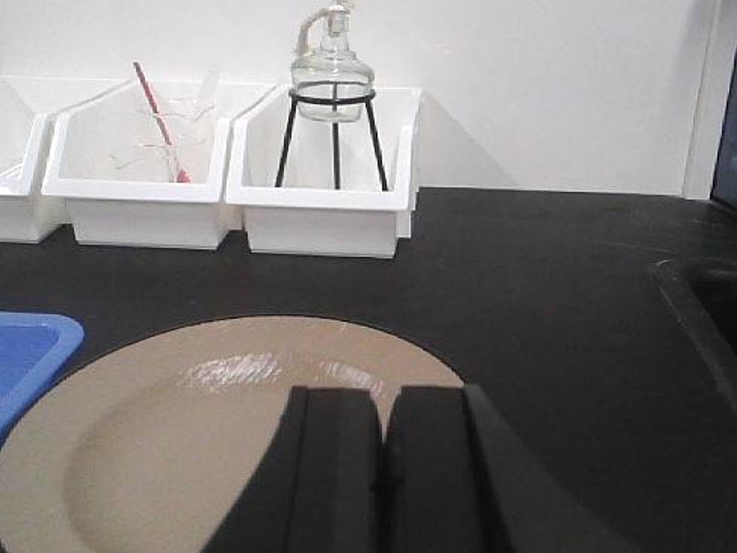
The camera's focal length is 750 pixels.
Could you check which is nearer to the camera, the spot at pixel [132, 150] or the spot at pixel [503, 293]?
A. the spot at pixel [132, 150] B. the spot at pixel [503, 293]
B
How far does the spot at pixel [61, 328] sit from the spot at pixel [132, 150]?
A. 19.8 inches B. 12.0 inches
B
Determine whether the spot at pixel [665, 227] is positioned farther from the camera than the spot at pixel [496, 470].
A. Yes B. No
A
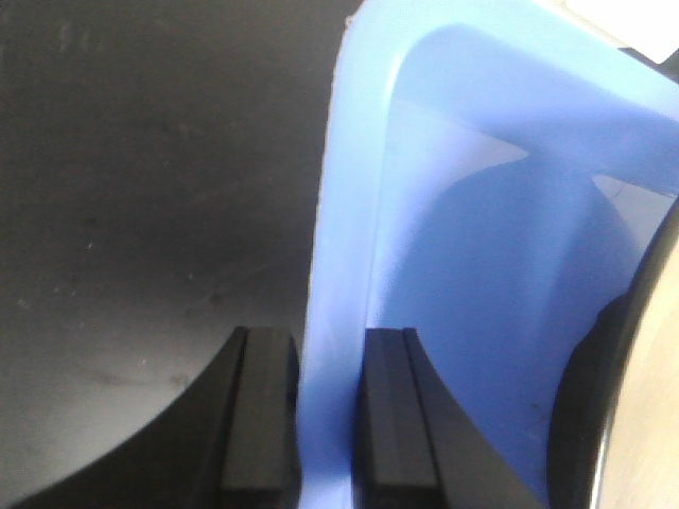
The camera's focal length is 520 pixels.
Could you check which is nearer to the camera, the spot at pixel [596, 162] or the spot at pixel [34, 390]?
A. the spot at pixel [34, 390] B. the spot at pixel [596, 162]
B
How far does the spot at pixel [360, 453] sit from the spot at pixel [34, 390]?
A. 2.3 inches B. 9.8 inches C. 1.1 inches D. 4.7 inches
B
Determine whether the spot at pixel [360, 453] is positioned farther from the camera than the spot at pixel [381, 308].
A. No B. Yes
A
